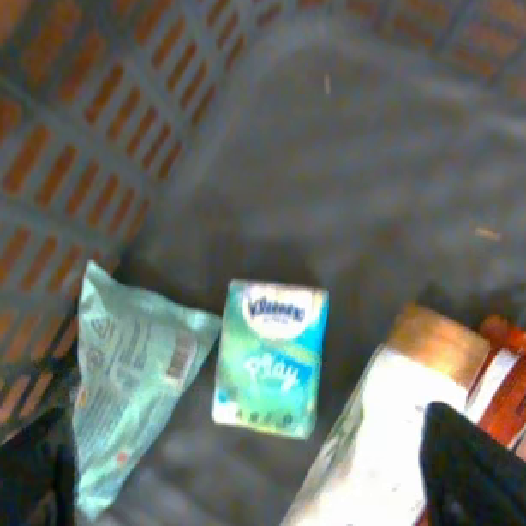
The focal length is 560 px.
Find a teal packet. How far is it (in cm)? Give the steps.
Location: (274, 314)
Edges: (262, 430), (278, 286)
Size in the image = √((278 - 262)² + (430 - 286)²) = 145 px
Actual size ≈ 7.4 cm
Distance = focal length · actual size / size in the image = 560 · 7.4 / 145 = 28.6 cm
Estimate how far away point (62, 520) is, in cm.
9.0
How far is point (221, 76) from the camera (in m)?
0.308
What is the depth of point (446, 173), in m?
0.318
